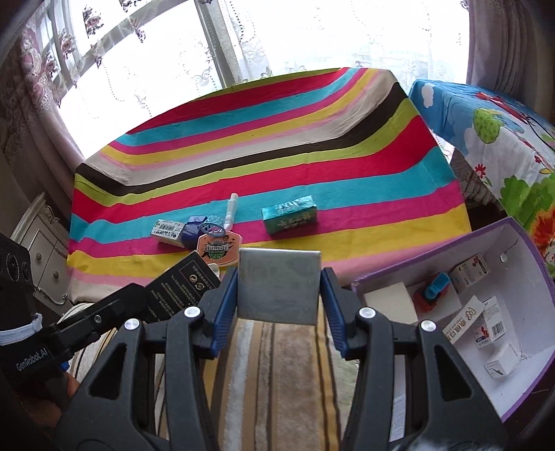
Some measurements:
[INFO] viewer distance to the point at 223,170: 17.8 inches
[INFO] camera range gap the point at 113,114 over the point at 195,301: 17.2 inches
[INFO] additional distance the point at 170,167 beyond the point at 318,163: 6.2 inches
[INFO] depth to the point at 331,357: 5.4 inches
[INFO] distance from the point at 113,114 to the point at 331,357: 37.6 inches
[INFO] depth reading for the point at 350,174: 13.6 inches
